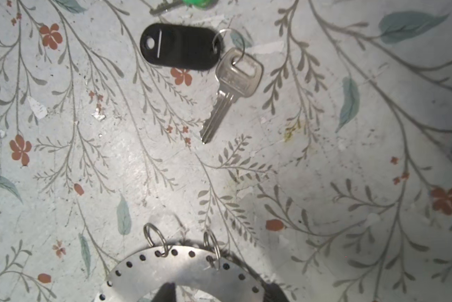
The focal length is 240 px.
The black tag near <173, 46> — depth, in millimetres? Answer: The camera is separated from the black tag near <173, 46> by 137 millimetres.
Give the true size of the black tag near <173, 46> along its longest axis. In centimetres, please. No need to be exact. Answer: The estimated length of the black tag near <173, 46> is 5 centimetres.
